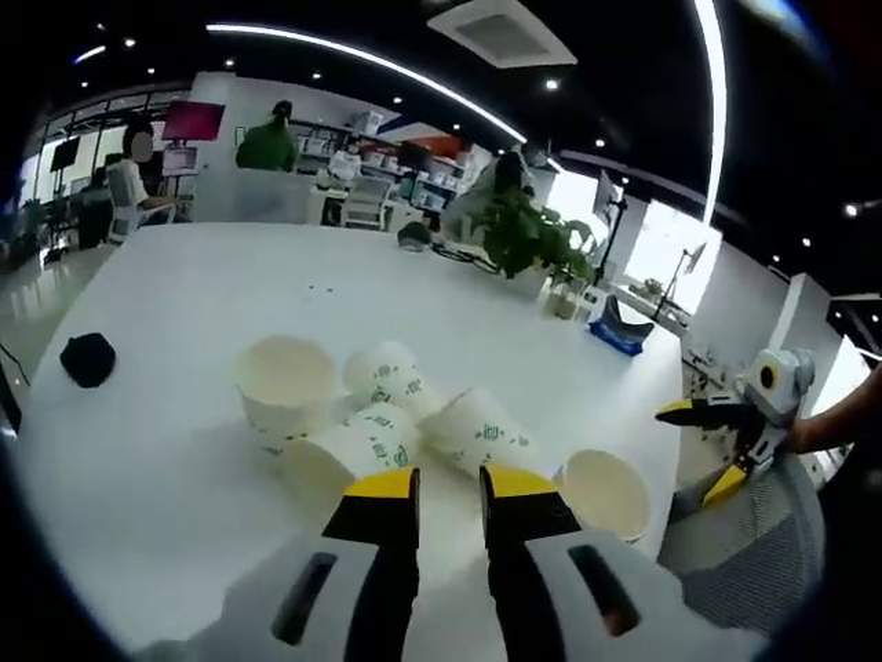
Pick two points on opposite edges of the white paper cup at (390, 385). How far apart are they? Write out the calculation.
True size ≈ 4.9 cm
Opposite edges: (369, 401), (416, 368)
Size in the image = √((416 - 369)² + (401 - 368)²) = 57 px
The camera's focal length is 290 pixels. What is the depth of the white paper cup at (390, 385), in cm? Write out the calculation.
Distance = focal length · true size / size in the image = 290 · 4.9 / 57 = 24.9 cm
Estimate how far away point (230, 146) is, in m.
2.99
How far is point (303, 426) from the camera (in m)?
0.16
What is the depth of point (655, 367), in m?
0.70
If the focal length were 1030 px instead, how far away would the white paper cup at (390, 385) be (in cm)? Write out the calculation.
Distance = focal length · true size / size in the image = 1030 · 4.9 / 57 = 88.5 cm
